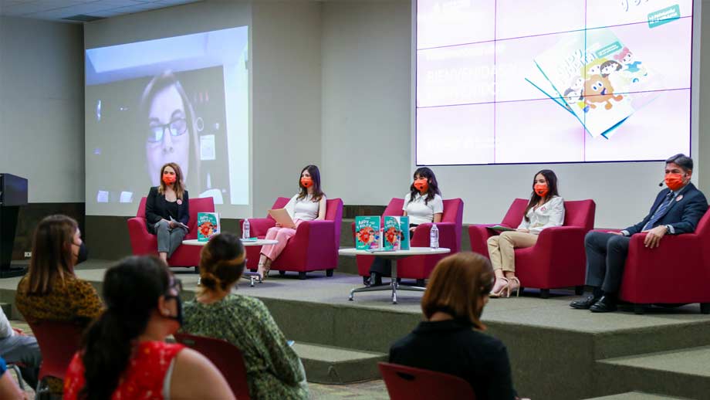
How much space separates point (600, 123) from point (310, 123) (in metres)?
3.72

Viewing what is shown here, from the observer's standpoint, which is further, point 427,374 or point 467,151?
point 467,151

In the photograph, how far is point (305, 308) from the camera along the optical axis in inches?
253

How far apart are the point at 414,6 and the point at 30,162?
17.8 ft

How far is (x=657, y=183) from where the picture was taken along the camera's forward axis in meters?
7.53

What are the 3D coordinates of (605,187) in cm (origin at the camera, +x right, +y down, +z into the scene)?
(215, -11, 784)

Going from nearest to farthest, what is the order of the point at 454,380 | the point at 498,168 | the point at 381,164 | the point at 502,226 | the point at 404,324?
1. the point at 454,380
2. the point at 404,324
3. the point at 502,226
4. the point at 498,168
5. the point at 381,164

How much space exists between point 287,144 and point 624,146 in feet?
12.9

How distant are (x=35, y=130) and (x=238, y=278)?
364 inches

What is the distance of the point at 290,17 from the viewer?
10.1 metres

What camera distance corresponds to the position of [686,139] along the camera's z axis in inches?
285

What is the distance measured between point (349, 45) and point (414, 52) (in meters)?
1.49

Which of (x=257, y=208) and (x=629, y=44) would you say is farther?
(x=257, y=208)

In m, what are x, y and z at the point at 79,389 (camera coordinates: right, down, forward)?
(-0.58, 0.40, 1.90)

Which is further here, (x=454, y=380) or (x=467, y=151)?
(x=467, y=151)

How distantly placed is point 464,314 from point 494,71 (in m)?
6.21

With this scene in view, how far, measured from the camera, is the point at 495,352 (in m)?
2.38

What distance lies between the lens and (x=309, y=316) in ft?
21.0

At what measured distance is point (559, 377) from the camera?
4.99 m

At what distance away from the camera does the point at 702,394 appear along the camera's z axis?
171 inches

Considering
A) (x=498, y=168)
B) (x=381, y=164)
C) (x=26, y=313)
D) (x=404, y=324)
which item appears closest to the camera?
(x=26, y=313)

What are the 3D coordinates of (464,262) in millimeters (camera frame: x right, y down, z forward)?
(294, 169, 2455)

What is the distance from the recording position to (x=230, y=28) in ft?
32.7
